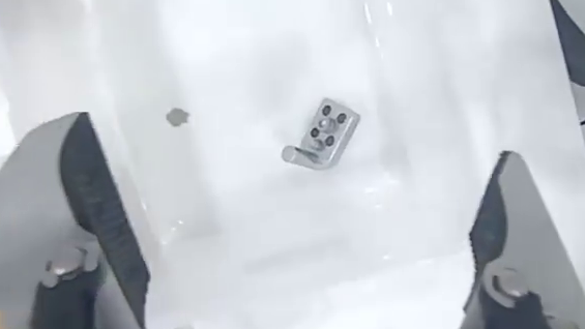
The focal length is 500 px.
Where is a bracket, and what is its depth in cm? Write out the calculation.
Position in the image: (321, 133)
Endpoints: (301, 166), (349, 108)
Size in pixels = sqrt((349 - 301)**2 + (166 - 108)**2) = 75 px
Real size ~ 4.6 cm
Distance from the camera = focal length * real size / size in pixels = 500 * 4.6 / 75 = 30.7 cm
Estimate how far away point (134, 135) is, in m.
0.306
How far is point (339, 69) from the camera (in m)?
0.301
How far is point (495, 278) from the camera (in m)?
0.091
